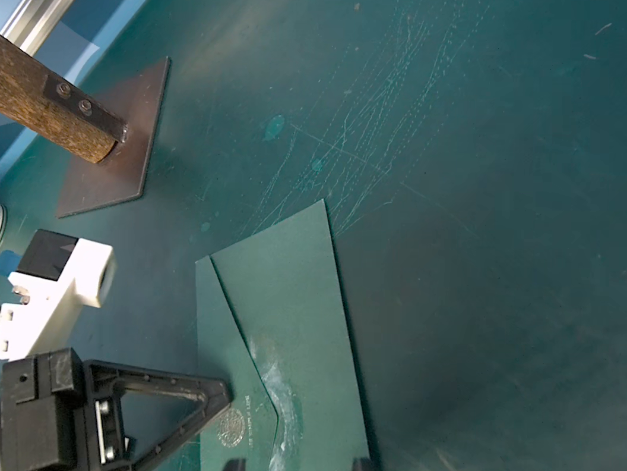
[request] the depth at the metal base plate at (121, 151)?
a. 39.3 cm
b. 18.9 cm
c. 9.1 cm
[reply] a. 39.3 cm
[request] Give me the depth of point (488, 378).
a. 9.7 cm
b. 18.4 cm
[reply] b. 18.4 cm
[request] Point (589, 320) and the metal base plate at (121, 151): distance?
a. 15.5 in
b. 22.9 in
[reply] a. 15.5 in
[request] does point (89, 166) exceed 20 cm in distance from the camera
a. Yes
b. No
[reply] a. Yes
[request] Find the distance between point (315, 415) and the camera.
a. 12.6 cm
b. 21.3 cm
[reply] b. 21.3 cm
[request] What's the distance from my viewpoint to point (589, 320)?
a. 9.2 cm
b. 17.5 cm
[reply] b. 17.5 cm
